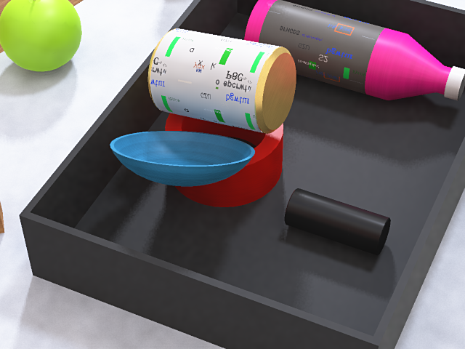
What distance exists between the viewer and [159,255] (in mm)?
912

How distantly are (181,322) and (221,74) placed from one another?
0.206 m

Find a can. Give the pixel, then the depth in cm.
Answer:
[222, 80], 88.8 cm

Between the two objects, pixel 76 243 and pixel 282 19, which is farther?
pixel 282 19

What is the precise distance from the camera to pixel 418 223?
36.76 inches

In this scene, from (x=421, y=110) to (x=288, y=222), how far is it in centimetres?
20.6

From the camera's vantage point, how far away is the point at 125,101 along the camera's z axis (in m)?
0.954

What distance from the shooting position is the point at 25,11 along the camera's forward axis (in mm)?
1036

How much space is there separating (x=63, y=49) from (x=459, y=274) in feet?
1.434

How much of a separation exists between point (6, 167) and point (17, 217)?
0.065m

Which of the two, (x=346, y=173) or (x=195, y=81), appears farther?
(x=346, y=173)

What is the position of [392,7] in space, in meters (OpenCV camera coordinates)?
(0.157, -0.163, 1.053)

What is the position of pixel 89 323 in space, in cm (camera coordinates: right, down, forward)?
(-11.6, 12.0, 86.8)

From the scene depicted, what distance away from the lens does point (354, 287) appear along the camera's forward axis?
886 millimetres

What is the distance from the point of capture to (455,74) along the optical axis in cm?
99.9

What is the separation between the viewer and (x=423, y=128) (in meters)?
1.018

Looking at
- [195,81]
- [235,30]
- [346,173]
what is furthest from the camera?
[235,30]

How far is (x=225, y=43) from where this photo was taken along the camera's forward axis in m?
0.905

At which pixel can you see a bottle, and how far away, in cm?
(352,52), 101.0 cm
